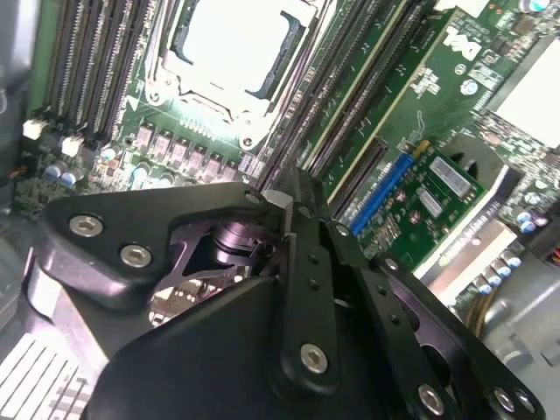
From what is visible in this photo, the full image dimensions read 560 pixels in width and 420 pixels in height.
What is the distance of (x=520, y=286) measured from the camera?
0.776ft

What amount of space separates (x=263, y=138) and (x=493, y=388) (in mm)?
155

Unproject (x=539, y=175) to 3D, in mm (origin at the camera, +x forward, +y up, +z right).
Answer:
(210, 20, 160)

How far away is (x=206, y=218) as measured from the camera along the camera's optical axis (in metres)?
0.097

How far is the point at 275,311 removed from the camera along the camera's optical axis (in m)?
0.076

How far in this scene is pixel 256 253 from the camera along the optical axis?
11.6cm

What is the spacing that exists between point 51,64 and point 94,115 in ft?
0.103

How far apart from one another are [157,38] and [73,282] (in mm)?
146

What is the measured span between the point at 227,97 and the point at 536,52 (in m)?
0.158

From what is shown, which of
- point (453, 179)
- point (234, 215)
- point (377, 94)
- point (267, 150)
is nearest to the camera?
point (234, 215)

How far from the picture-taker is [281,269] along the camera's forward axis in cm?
9.2

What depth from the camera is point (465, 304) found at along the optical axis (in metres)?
0.262

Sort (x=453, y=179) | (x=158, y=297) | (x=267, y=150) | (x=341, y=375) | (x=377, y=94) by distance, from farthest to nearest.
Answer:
1. (x=158, y=297)
2. (x=267, y=150)
3. (x=377, y=94)
4. (x=453, y=179)
5. (x=341, y=375)

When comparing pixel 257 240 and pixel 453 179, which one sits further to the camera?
pixel 453 179

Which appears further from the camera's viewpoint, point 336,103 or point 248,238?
point 336,103

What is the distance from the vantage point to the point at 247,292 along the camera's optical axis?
0.081 meters

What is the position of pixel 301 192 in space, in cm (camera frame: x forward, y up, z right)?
(14.4, 0.6, 0.9)

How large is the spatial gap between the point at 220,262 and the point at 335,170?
113 mm

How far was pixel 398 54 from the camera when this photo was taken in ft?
0.565

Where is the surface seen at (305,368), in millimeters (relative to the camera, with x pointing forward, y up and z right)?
(61, -28, 5)

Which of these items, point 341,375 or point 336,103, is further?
point 336,103

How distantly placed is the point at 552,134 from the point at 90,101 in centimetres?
25.3

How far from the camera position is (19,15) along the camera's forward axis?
16.5cm
